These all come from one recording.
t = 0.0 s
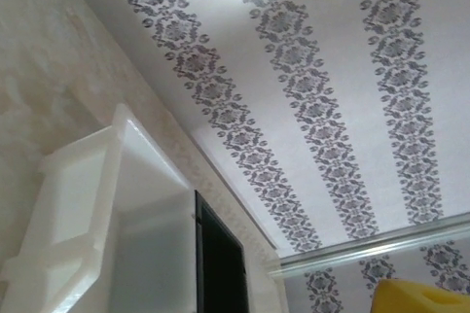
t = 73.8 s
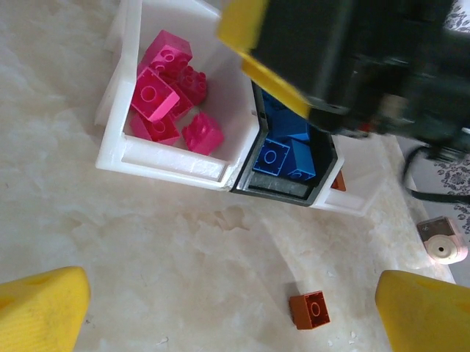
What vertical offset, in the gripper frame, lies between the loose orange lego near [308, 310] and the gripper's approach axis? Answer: 6.8 in down
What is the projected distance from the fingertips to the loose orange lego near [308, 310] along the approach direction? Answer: 5.2 in
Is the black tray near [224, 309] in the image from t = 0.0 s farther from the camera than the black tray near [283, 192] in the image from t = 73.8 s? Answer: yes
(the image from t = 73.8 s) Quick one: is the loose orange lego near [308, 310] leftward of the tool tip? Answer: no
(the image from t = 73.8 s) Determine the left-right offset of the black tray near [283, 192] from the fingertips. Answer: 2.2 in to the right
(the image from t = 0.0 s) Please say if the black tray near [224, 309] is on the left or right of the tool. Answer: right
